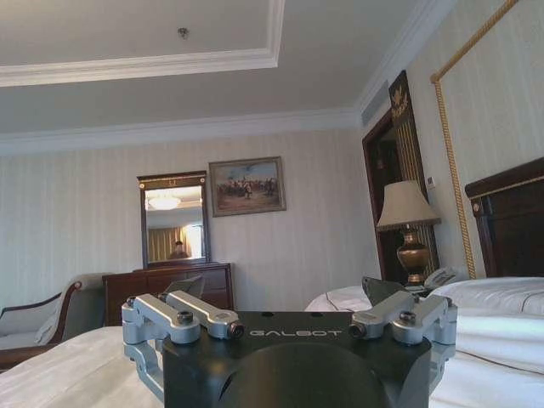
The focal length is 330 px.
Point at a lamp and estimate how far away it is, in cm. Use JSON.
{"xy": [406, 210], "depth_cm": 213.4}
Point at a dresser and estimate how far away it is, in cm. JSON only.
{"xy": [151, 280], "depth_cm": 285.1}
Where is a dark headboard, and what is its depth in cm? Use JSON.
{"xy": [507, 200], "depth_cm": 157.4}
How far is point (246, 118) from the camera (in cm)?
354.8
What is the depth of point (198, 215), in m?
3.36
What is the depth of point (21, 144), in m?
3.43
